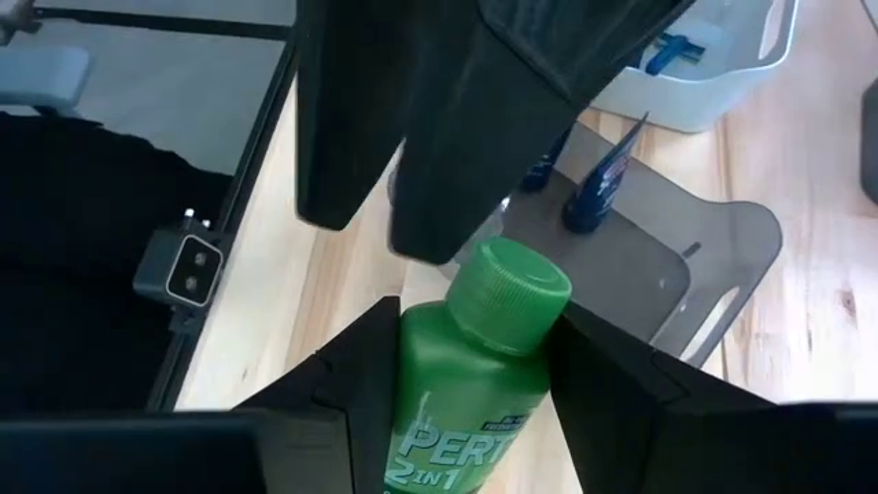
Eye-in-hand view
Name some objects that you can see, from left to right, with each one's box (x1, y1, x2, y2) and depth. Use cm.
- gray plastic tray: [502, 125, 782, 366], 31.6 cm
- dark blue tube: [562, 117, 646, 233], 28.4 cm
- white plastic bin: [593, 0, 798, 133], 31.7 cm

